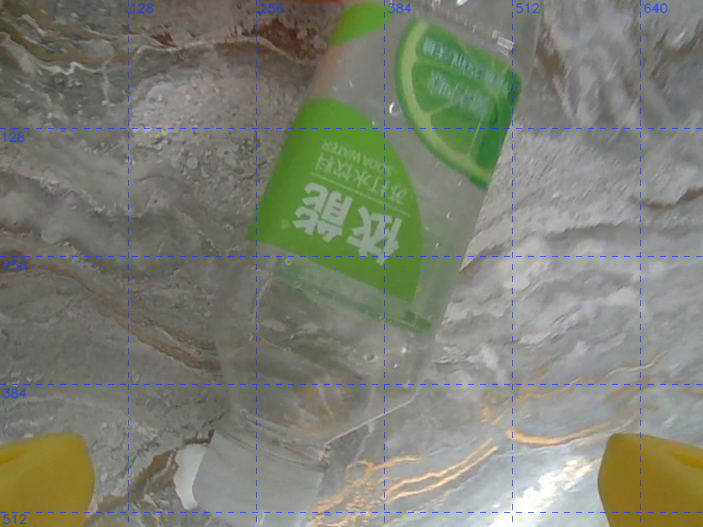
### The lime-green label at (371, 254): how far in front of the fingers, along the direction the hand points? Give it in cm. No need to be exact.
About 5 centimetres

